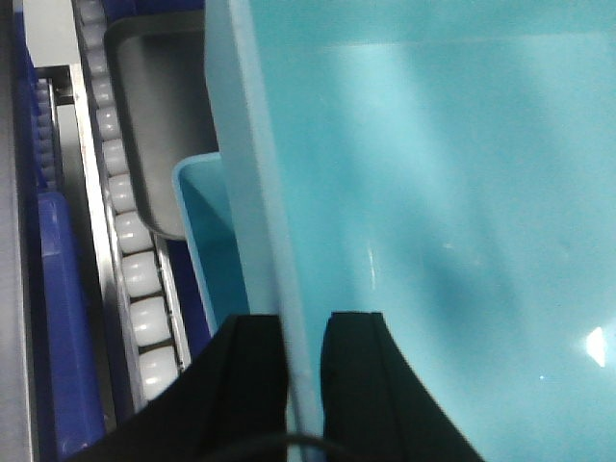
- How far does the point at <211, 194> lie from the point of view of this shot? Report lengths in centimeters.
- 32.6 centimeters
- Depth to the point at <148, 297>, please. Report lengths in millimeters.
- 365 millimeters
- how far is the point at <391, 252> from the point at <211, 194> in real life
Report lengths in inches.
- 6.1 inches
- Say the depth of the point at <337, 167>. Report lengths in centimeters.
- 21.5 centimeters
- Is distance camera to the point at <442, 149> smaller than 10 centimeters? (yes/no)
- no
